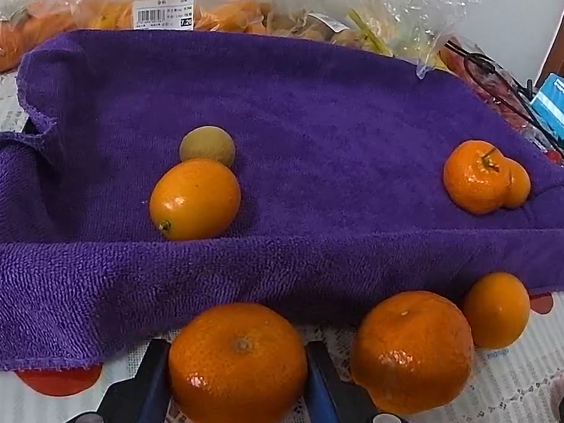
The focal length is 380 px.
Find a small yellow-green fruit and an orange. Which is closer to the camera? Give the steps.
Small yellow-green fruit: pixel (205, 145), depth ≈ 16.9 cm
Orange: pixel (238, 370), depth ≈ 9.5 cm
Depths: 9.5 < 16.9
Closer: orange
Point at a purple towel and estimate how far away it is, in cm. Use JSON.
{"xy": [304, 102], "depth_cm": 25.3}
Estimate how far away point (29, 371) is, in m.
0.11
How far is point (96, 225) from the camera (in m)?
0.15
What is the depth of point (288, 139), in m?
0.22
